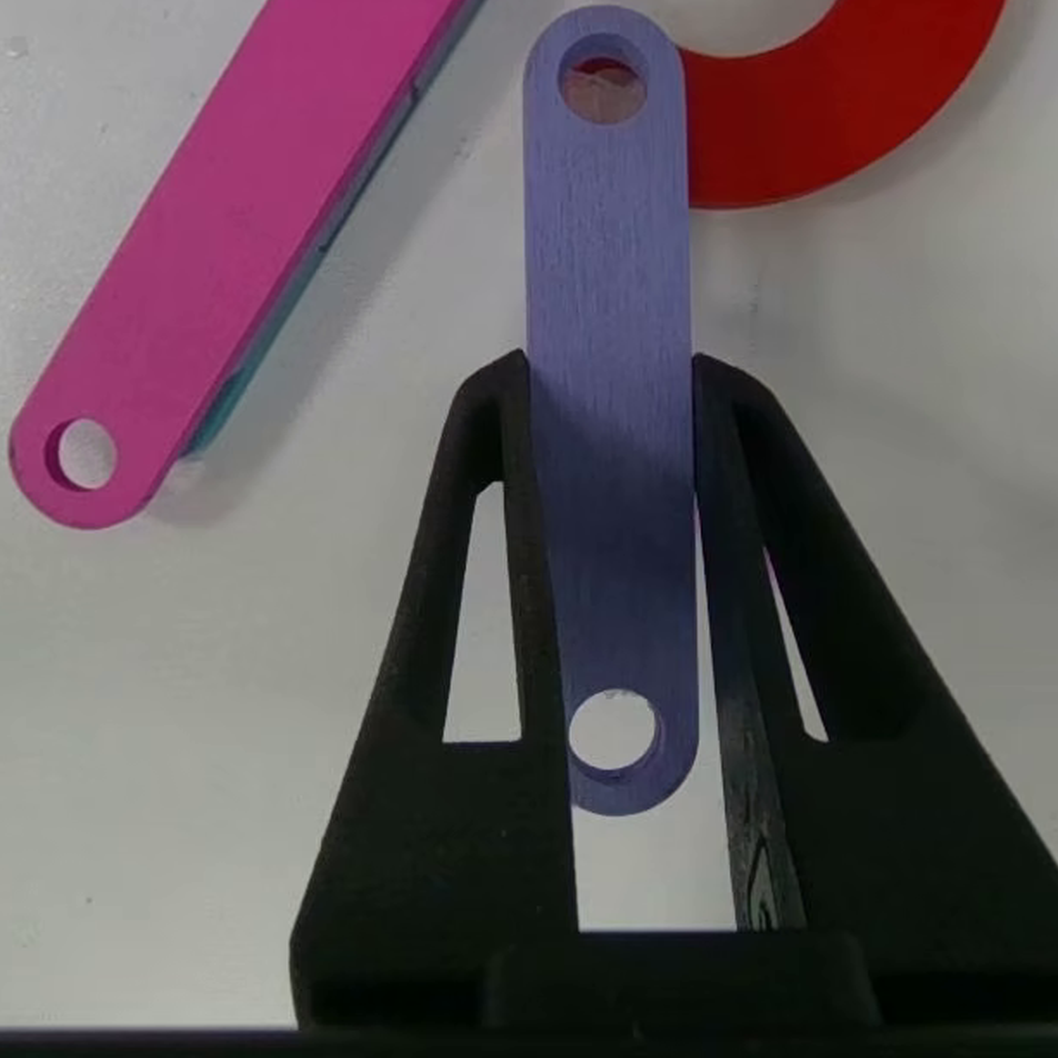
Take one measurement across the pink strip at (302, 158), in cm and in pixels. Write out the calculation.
Actual size: about 2.1 cm
Opposite edges: (209, 102), (355, 191)
Size in pixels = sqrt((355 - 209)^2 + (191 - 102)^2) = 171 px
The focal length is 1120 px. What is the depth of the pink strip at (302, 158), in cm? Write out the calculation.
Distance from the camera = focal length * actual size / size in pixels = 1120 * 2.1 / 171 = 13.8 cm
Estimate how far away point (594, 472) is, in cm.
12.2
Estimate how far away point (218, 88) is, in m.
0.138
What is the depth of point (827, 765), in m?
0.077
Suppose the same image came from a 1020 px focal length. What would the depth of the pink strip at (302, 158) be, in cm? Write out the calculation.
Distance from the camera = focal length * actual size / size in pixels = 1020 * 2.1 / 171 = 12.5 cm
